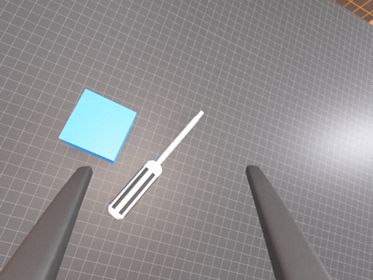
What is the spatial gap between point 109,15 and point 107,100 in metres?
0.121

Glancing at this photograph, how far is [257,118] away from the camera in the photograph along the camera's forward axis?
0.298 m

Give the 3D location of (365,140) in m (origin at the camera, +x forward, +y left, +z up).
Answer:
(0.346, -0.263, 0.000)

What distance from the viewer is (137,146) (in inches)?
9.80

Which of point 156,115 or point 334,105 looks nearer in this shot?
point 156,115

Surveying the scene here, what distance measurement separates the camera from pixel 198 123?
0.273m

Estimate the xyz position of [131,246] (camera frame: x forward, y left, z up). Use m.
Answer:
(0.232, 0.054, -0.104)

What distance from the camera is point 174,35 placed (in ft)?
0.924

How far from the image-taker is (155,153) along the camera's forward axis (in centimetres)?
25.3

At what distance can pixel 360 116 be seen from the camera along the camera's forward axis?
0.350m

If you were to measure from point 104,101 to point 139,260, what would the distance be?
15.6 cm

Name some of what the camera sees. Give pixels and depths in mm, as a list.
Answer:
- screwdriver [146,177]: 229 mm
- block [98,126]: 197 mm

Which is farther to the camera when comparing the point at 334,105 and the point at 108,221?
the point at 334,105

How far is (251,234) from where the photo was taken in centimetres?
27.1

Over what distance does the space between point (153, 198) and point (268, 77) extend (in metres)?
0.212

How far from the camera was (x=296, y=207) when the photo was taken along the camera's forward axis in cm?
29.4

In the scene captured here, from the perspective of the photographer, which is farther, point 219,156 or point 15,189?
point 219,156

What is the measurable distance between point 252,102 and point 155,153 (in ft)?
0.460
